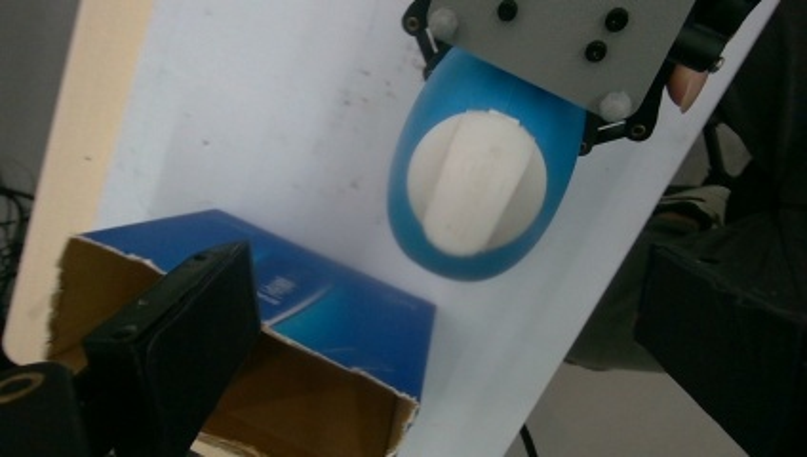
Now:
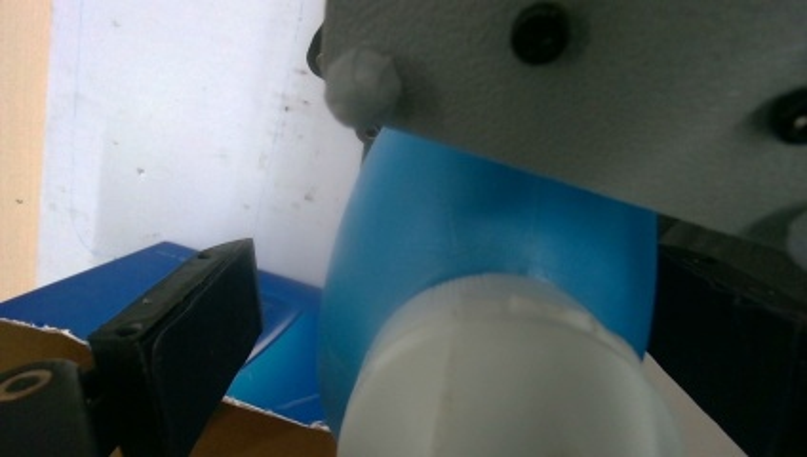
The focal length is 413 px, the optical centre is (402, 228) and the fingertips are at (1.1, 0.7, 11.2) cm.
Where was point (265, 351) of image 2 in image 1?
[308, 308]
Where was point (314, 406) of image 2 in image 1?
[352, 355]
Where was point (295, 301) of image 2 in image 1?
[330, 275]
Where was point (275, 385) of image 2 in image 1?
[319, 334]
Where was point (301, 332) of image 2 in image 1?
[336, 299]
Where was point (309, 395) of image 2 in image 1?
[347, 346]
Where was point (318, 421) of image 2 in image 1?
[357, 367]
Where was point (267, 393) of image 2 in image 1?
[314, 338]
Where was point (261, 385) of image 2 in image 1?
[308, 331]
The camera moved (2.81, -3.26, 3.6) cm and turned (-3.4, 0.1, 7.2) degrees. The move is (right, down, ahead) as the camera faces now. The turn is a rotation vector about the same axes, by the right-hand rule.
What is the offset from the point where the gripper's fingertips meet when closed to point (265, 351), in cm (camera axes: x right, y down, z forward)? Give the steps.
Same point in image 1: (308, 308)
Lens distortion: small
With the camera's turn undone = (308, 308) rotated by (3.4, -0.1, -7.2) degrees = (317, 294)
Disparity in y = 294 - 351 = -57 px
Pixels from centre = 294 - 228 = 66 px
Depth = (focal length × move down - pixels from centre × move ahead) / disparity = (413 × (-3.26) - 66 × 3.6) / (-57) = (-1346.38 - 237.6) / (-57) = -1583.98 / (-57) = 27.8 cm
Right of the camera = (x - centre x) × depth / focal length = (265 - 402) × 27.8 / 413 = -9.2 cm
Down from the camera = (y - centre y) × depth / focal length = (351 - 228) × 27.8 / 413 = 8.3 cm
Offset = (right, down, depth) - fingertips = (-9.2, 8.3, 27.8) - (1.1, 0.7, 11.2) = (-10.3, 7.6, 16.6) cm
If I closed now, would that point be between the fingertips? no
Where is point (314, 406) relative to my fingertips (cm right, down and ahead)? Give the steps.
Same point in image 1: (352, 355)
Lens distortion: small
With the camera's turn undone = (352, 355) rotated by (3.4, -0.1, -7.2) degrees = (367, 334)
Disparity in y = 334 - 406 = -72 px
Pixels from centre = 334 - 228 = 106 px
Depth = (focal length × move down - pixels from centre × move ahead) / disparity = (413 × (-3.26) - 106 × 3.6) / (-72) = (-1346.38 - 381.6) / (-72) = -1727.98 / (-72) = 24.0 cm
Right of the camera = (x - centre x) × depth / focal length = (314 - 402) × 24.0 / 413 = -5.1 cm
Down from the camera = (y - centre y) × depth / focal length = (406 - 228) × 24.0 / 413 = 10.3 cm
Offset = (right, down, depth) - fingertips = (-5.1, 10.3, 24.0) - (1.1, 0.7, 11.2) = (-6.2, 9.6, 12.8) cm
If I closed now, would that point be between the fingertips? no
